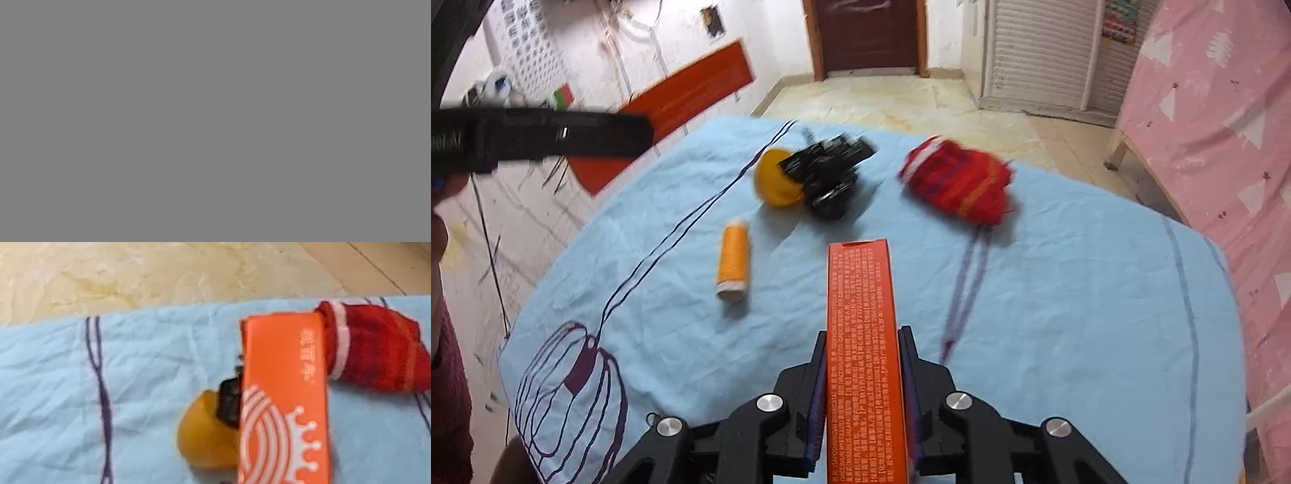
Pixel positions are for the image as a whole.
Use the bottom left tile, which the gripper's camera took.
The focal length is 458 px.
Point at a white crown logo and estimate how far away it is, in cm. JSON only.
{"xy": [283, 462], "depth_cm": 11.4}
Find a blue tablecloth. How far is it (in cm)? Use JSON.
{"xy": [15, 462], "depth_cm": 22.0}
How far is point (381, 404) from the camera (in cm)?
28.5
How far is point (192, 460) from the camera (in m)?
0.227
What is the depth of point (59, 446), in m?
0.231
